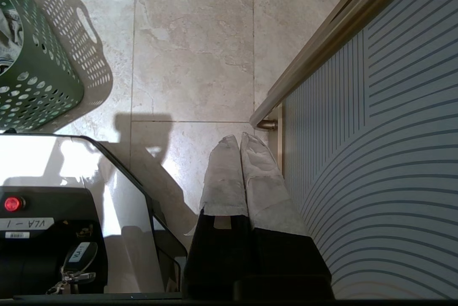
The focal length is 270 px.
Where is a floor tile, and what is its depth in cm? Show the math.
Pixel: (193, 33)
Endpoints: (134, 60), (252, 60)
Size in pixels = 252 - 134 = 118 px
Physical size ~ 32.0 cm
Distance from the camera = focal length * physical size / size in pixels = 270 * 32.0 / 118 = 73.2 cm
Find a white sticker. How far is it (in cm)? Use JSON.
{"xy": [3, 223], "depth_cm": 46.1}
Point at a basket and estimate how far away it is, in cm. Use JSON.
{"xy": [35, 92], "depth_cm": 52.3}
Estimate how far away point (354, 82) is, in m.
0.33
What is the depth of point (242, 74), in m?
0.74
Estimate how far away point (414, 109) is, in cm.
23.4
